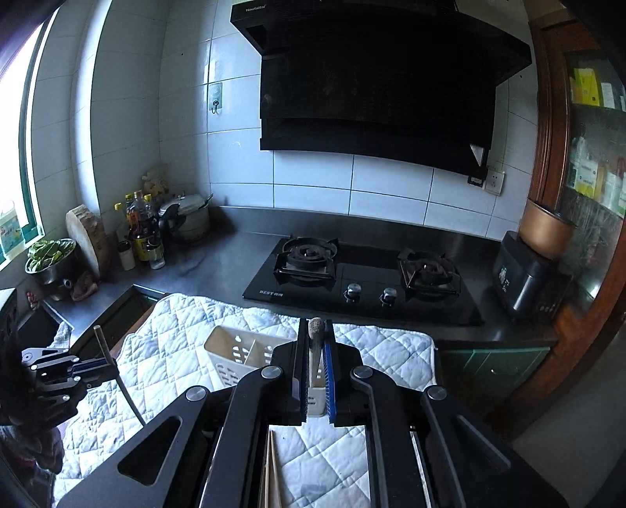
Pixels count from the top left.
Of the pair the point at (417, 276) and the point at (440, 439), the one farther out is the point at (417, 276).
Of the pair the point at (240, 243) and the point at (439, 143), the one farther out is the point at (240, 243).
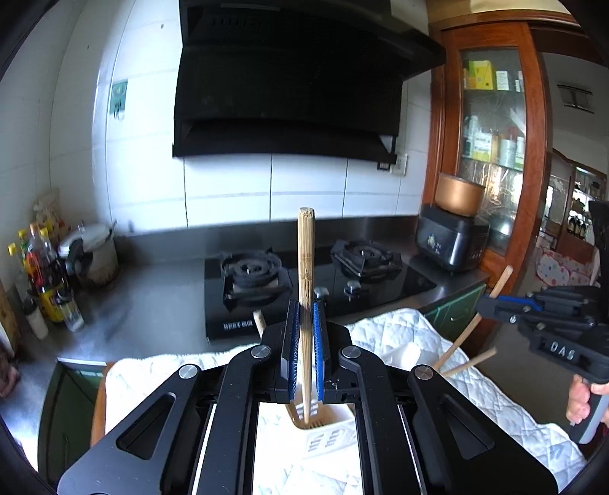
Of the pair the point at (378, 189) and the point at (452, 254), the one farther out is the point at (378, 189).
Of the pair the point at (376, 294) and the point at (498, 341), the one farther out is the point at (498, 341).
